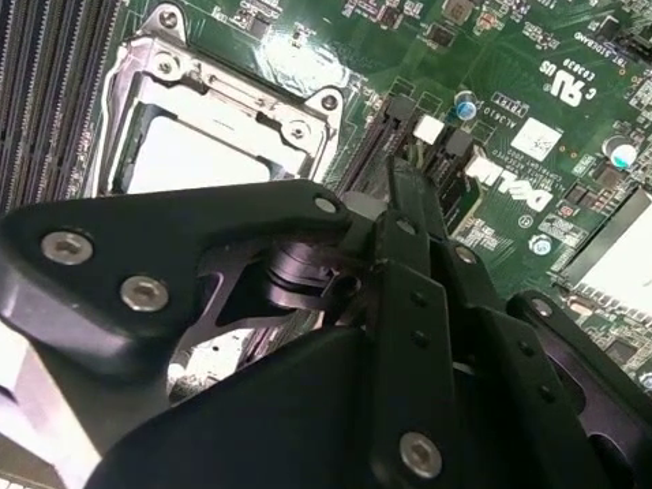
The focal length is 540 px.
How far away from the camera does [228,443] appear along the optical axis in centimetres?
6.5

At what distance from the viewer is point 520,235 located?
0.196 m

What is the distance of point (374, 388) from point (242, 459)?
0.063ft

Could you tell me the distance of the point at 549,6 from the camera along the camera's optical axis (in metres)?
0.152

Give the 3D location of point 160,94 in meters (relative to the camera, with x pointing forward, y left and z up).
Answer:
(0.176, 0.053, 0.048)

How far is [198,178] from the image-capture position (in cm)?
19.0

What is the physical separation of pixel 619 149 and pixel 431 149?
0.060 metres

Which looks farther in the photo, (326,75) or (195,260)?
(326,75)

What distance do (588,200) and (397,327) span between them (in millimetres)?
129

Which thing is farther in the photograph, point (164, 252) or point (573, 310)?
point (573, 310)

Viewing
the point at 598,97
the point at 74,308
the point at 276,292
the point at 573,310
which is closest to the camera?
the point at 74,308

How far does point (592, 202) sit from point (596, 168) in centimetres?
1.3

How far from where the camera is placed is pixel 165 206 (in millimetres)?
92

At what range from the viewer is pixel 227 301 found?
0.352 ft

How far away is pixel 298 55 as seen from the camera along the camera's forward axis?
169 millimetres

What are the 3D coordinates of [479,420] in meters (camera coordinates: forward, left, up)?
(0.085, -0.024, -0.028)

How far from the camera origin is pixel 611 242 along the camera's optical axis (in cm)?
18.3

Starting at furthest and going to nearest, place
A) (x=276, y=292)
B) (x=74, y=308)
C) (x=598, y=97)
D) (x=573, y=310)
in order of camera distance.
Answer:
(x=573, y=310), (x=598, y=97), (x=276, y=292), (x=74, y=308)

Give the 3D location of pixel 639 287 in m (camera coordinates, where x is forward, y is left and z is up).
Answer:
(0.190, -0.114, -0.016)

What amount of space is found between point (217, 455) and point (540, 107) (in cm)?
15.0

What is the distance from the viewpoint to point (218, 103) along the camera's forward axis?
0.175 metres

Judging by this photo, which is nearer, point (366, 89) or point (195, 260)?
point (195, 260)

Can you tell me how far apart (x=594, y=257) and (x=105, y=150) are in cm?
17.7
